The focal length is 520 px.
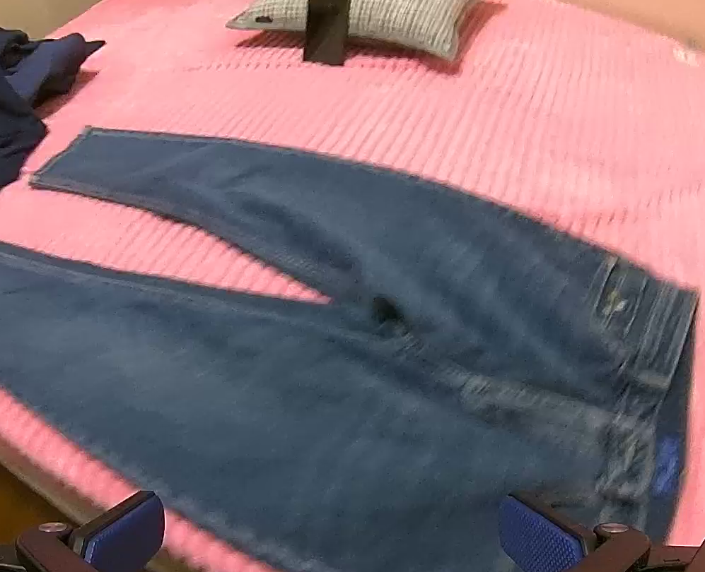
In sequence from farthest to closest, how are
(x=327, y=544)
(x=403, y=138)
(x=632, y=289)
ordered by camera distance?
(x=403, y=138) > (x=632, y=289) > (x=327, y=544)

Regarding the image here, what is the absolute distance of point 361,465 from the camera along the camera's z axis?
0.409 m

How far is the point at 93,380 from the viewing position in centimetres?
46.5

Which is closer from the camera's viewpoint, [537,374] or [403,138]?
[537,374]

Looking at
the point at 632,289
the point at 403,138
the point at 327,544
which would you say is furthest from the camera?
the point at 403,138

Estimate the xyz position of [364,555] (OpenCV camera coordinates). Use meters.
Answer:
(0.011, 0.202, 0.355)

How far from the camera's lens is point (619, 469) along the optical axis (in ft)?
1.255

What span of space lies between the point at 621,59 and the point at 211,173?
2.920ft

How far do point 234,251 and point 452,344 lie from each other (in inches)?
10.50

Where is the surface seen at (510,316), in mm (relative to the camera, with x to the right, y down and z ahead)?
(155, 27, 494)

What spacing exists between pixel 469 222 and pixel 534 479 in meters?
0.305

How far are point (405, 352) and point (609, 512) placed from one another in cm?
23.5

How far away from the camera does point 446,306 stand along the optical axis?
50.8 centimetres

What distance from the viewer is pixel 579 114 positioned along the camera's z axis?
0.781m

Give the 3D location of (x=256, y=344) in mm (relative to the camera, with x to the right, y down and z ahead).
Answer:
(-92, 56, 492)

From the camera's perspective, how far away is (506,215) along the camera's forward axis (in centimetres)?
58.6

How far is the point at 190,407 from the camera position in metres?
0.447

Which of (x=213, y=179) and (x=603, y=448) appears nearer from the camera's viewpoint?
(x=603, y=448)

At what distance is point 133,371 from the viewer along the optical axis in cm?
47.3

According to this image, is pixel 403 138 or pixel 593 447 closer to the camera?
pixel 593 447

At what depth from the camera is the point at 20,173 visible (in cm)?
72.2

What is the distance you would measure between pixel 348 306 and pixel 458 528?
24.0 cm

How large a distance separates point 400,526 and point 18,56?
1036 millimetres
